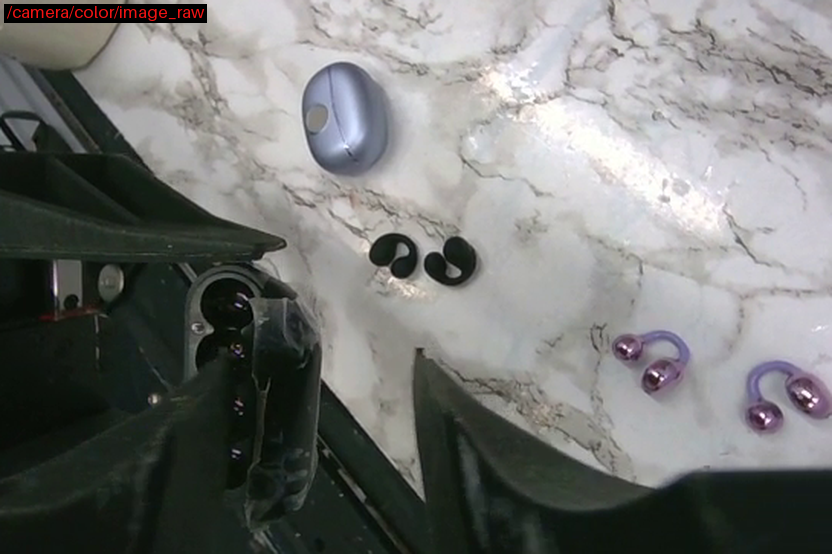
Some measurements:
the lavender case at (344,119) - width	47 mm.
